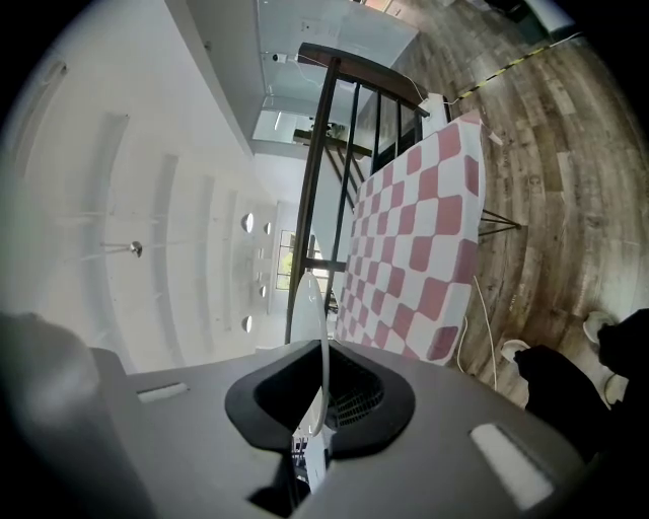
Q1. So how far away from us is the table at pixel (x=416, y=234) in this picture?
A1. 13.8 in

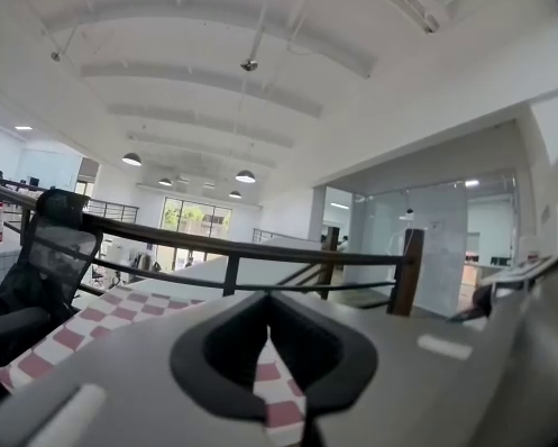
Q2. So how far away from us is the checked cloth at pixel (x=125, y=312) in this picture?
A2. 16.2 in

